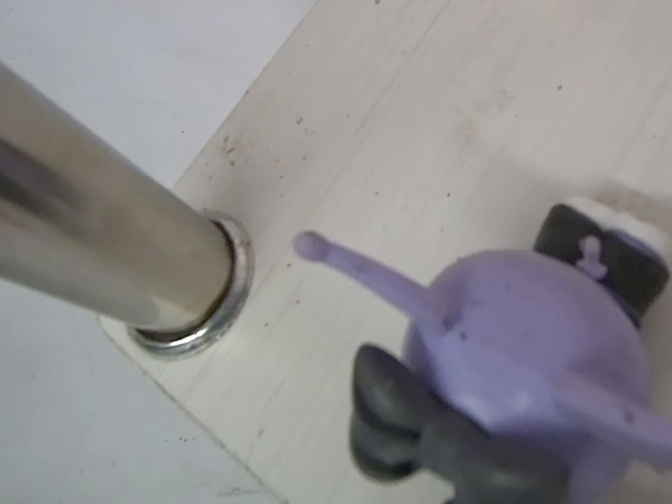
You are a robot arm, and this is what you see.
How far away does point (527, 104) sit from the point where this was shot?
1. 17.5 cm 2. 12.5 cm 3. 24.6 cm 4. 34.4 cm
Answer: 2
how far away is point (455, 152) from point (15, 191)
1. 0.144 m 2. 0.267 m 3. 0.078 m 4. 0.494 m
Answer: 3
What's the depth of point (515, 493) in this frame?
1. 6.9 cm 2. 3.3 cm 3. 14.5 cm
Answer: 1
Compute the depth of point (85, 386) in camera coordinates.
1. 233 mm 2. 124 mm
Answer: 1
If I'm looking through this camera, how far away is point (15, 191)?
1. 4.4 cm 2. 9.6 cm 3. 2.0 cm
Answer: 2
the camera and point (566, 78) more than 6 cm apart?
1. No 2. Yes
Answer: 2
